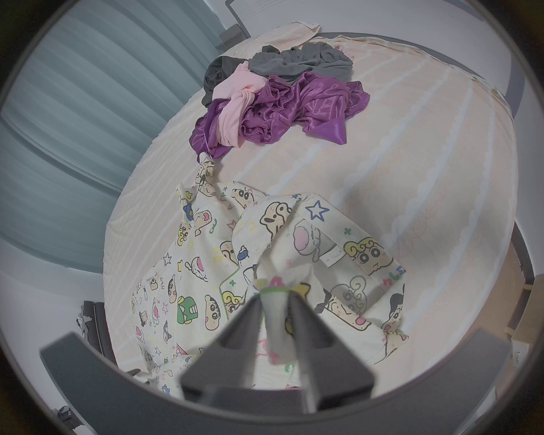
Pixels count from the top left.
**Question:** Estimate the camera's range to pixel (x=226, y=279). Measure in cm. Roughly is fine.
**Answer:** 18 cm, roughly.

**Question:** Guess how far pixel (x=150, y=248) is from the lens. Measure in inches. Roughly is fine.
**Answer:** 13 in, roughly.

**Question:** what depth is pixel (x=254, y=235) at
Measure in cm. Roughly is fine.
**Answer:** The depth is 17 cm.

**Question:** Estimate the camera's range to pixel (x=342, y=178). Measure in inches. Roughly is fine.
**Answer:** It's roughly 7 in from the lens.

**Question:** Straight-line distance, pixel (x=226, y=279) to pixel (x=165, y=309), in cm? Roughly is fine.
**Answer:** Looks like 19 cm.

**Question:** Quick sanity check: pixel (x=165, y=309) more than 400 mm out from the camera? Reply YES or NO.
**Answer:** NO.

